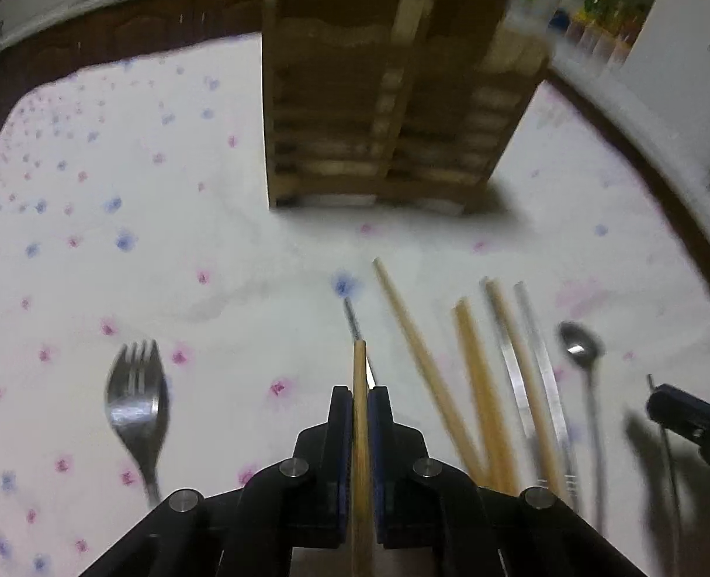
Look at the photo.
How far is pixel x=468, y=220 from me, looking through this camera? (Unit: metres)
About 0.239 m.

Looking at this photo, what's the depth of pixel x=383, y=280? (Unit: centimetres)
Estimated at 19.9 cm.

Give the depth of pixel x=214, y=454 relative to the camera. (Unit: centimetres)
Around 13.6 cm.

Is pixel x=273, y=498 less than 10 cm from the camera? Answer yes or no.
yes

